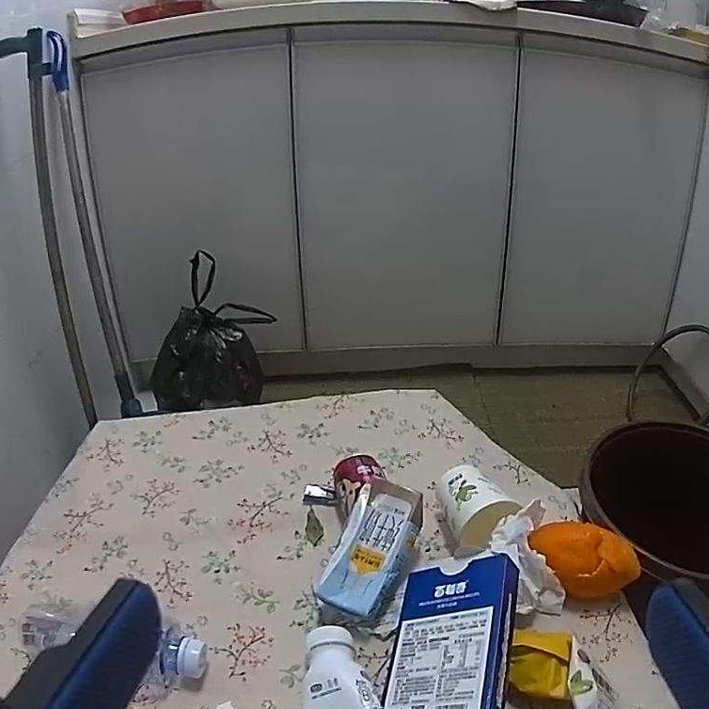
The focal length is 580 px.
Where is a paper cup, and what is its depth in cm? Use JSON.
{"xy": [475, 504], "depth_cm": 50.5}
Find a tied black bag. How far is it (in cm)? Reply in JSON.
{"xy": [209, 359], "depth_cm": 97.3}
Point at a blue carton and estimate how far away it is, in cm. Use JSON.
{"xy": [444, 695], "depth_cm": 36.8}
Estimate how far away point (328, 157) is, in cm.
95.7
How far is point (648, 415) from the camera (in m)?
1.169
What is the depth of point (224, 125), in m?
0.898
